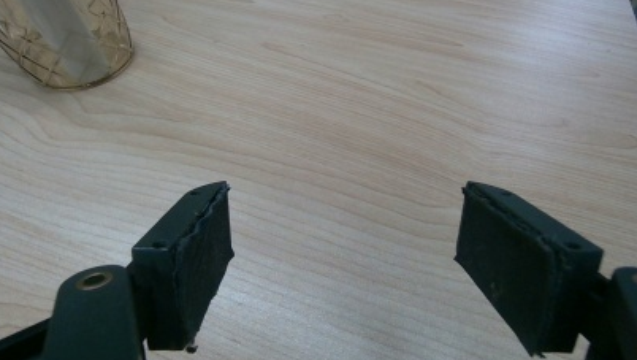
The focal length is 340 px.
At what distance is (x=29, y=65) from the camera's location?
0.206 metres

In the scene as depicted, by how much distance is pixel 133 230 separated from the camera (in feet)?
0.543

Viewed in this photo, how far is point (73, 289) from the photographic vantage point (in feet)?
0.202

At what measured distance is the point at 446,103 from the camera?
22.6cm

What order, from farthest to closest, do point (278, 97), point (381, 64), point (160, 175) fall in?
point (381, 64)
point (278, 97)
point (160, 175)

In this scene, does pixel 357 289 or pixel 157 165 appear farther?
pixel 157 165

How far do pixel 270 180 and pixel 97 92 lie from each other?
13.5 cm

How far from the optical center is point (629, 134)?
0.215m

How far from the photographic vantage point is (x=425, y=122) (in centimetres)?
21.5

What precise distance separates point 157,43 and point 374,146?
0.180 metres

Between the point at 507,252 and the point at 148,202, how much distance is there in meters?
0.163

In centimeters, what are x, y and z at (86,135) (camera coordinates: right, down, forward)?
(-13.7, -2.6, 19.9)

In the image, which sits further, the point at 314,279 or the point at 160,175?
the point at 160,175

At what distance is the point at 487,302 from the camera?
152mm

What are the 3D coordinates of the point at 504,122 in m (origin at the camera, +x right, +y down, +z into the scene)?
(0.117, -0.036, 0.217)

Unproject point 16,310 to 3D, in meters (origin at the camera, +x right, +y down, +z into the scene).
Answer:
(-0.128, 0.055, 0.142)

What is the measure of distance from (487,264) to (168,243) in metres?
0.074

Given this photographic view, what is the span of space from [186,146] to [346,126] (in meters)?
0.095

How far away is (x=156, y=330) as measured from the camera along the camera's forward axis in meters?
0.069

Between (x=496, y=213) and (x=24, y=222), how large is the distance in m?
0.205

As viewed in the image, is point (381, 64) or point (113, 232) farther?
point (381, 64)

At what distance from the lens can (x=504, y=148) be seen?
8.06 inches

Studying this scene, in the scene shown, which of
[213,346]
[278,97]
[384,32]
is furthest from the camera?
[384,32]
